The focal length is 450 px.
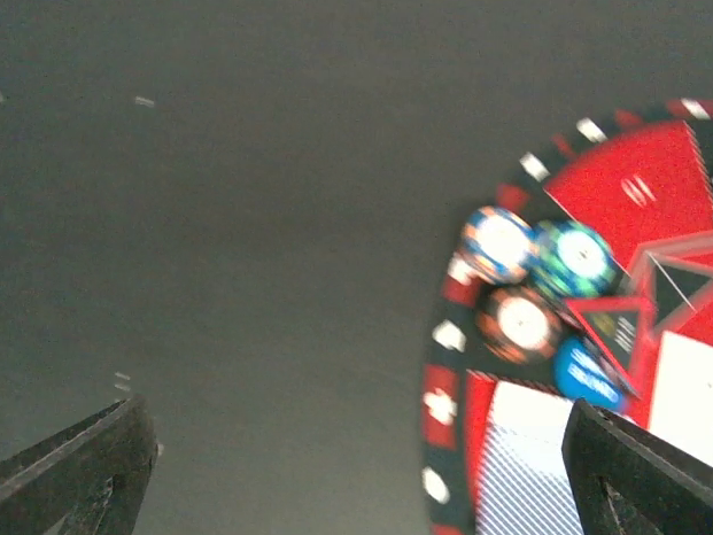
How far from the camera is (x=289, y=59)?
1.003ft

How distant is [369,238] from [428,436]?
12.2cm

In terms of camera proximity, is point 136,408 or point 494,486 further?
point 494,486

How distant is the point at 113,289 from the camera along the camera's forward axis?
0.818ft

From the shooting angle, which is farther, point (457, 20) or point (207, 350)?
point (457, 20)

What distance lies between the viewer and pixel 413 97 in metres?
0.31

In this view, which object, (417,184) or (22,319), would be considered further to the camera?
(417,184)

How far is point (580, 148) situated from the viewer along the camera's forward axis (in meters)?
0.32

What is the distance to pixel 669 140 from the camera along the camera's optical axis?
33.4 centimetres

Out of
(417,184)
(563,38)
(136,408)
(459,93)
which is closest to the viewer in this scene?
(136,408)

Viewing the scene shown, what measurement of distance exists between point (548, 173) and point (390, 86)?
0.12 metres

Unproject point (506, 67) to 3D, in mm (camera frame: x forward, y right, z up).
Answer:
(331, 111, 148)

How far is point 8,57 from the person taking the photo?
0.905ft

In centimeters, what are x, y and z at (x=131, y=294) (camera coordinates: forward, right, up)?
(25.0, -12.6, -1.5)

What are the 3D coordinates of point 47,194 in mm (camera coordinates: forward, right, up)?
(258, -178, 42)

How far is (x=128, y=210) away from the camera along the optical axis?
0.26m

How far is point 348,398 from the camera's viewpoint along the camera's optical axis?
252mm

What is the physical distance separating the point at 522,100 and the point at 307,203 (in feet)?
0.58

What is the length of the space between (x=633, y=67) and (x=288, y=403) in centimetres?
35.9

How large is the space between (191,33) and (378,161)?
15.2 cm

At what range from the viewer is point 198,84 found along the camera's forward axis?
0.29m

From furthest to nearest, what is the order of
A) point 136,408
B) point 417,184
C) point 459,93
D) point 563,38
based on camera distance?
point 563,38
point 459,93
point 417,184
point 136,408

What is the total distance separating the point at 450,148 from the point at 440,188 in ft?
0.10
